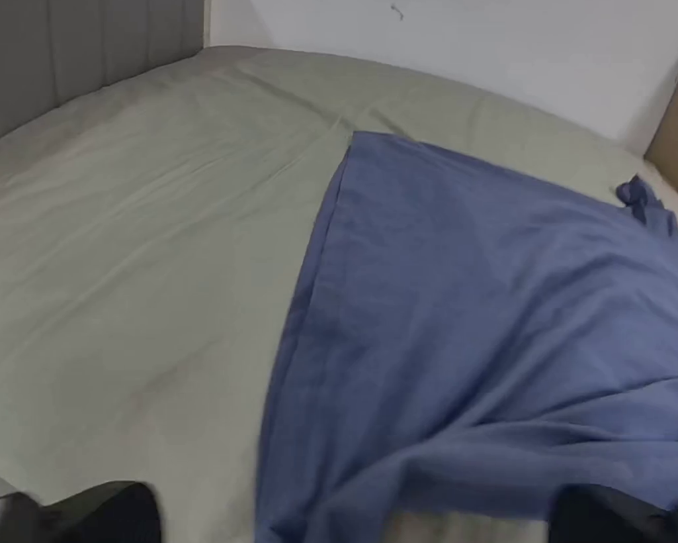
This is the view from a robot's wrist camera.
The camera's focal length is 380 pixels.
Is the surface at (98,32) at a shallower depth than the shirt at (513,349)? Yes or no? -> no
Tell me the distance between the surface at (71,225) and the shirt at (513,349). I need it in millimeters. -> Around 377 millimeters, point to point.
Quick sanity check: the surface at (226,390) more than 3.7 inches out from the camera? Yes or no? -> yes
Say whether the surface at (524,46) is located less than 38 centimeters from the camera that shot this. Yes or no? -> no
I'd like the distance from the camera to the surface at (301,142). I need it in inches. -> Approximately 17.8 inches.
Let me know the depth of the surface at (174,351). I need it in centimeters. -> The depth is 20.6 centimeters.
